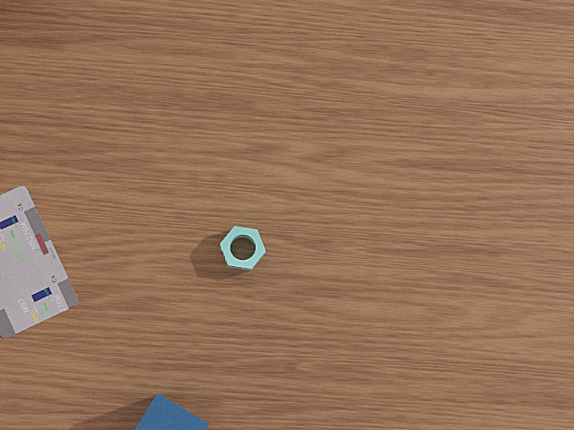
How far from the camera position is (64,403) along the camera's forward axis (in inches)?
34.12

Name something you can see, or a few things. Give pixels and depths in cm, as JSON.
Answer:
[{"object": "card", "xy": [29, 267], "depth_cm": 87.7}]

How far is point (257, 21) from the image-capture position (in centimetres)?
90.9

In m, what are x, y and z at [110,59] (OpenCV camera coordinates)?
(-0.116, -0.103, 0.900)

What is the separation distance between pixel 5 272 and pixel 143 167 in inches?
4.37

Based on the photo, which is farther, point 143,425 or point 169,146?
point 169,146

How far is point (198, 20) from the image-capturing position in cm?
90.7

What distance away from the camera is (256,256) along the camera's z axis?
873 mm

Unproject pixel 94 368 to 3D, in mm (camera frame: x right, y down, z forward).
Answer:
(-123, 98, 871)

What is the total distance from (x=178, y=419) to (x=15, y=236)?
16.2 centimetres

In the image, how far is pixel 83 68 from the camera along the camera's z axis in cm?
89.8

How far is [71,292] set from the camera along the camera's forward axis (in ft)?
2.87

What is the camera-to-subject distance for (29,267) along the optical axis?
0.88 metres

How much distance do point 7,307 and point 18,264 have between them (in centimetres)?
2.8

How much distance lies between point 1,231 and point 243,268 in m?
0.16

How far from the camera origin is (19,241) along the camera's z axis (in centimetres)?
87.9

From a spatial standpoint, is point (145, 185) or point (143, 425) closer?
point (143, 425)
